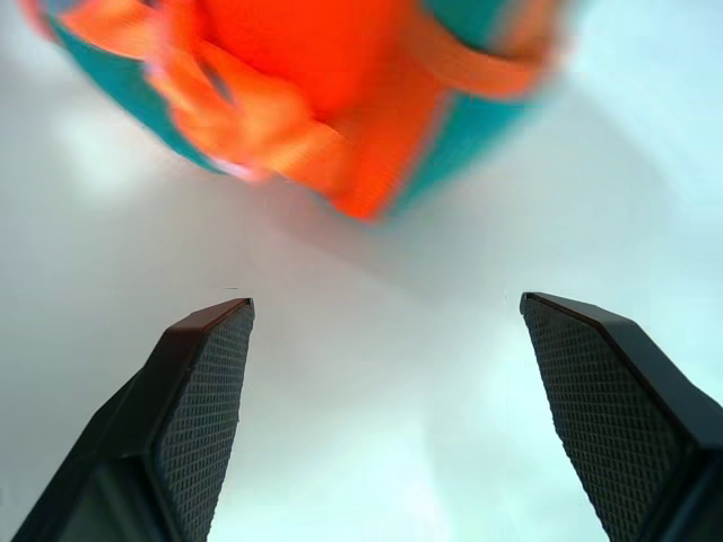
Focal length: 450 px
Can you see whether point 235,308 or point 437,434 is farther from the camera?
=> point 437,434
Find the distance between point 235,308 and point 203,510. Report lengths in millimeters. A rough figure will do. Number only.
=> 37
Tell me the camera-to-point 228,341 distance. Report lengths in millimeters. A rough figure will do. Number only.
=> 86
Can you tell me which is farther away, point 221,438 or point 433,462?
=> point 433,462
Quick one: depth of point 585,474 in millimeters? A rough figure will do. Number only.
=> 78
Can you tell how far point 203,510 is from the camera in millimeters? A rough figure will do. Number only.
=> 71
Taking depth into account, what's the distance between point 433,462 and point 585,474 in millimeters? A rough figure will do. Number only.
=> 61
